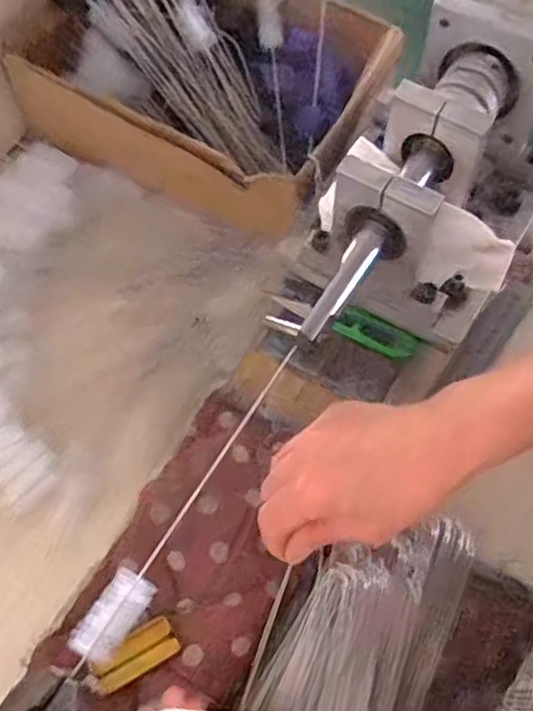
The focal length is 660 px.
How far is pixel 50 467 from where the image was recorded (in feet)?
1.557

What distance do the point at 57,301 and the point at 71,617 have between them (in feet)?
0.861

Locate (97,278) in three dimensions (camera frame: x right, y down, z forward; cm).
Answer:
(-13.9, -6.2, 56.2)

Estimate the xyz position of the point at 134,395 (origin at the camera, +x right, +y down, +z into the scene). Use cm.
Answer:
(-10.3, 3.2, 51.8)

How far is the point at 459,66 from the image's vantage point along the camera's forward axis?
1.455 feet

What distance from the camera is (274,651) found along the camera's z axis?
39.4 cm

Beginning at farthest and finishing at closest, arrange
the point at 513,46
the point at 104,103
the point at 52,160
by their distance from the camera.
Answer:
the point at 52,160
the point at 104,103
the point at 513,46

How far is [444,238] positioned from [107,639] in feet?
1.075

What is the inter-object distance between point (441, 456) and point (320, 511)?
67 mm

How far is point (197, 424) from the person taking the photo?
17.21 inches

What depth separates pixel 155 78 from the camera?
578mm

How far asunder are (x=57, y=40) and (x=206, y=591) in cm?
47.2

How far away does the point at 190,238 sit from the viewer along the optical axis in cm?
57.9

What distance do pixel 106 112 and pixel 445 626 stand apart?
451 millimetres

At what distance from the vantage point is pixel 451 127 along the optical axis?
404mm

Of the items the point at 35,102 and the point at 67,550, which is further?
the point at 35,102

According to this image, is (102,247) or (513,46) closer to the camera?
(513,46)

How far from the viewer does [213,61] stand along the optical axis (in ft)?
1.901

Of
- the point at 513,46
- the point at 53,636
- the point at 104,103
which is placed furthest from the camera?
the point at 104,103

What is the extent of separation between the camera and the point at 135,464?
48.7cm

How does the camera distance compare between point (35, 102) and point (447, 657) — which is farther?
point (35, 102)

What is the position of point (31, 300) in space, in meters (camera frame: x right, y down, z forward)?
(-0.186, -0.042, 0.540)

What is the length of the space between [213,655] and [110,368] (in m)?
0.242
